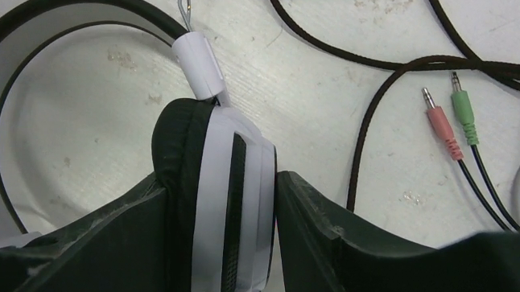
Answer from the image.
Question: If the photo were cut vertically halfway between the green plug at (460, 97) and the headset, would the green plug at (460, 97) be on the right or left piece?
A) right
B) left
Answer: A

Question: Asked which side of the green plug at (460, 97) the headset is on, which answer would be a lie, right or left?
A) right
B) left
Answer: A

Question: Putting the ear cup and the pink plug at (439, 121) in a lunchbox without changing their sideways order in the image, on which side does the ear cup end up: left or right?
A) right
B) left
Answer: B

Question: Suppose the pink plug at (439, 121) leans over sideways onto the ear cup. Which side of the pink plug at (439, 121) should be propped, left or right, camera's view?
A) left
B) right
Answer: A

